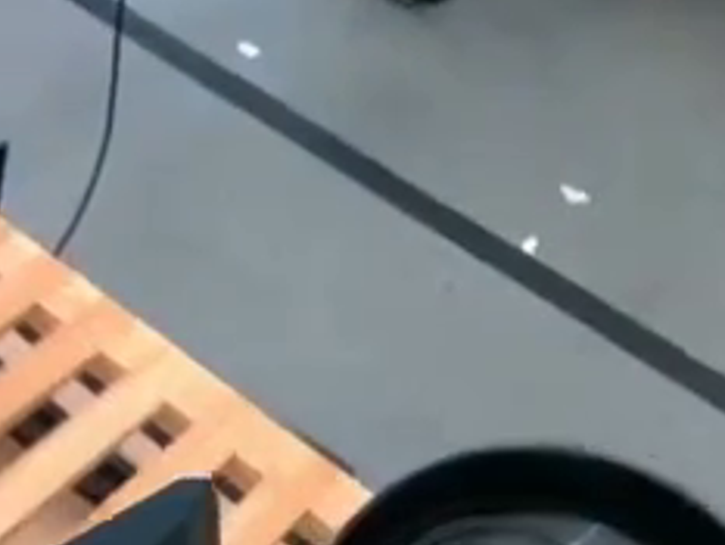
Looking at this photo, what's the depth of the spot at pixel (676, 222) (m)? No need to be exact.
1.9
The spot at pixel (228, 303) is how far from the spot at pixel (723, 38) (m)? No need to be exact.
1.4
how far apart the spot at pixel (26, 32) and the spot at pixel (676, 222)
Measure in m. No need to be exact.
1.3
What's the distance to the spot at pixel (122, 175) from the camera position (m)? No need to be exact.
1.8
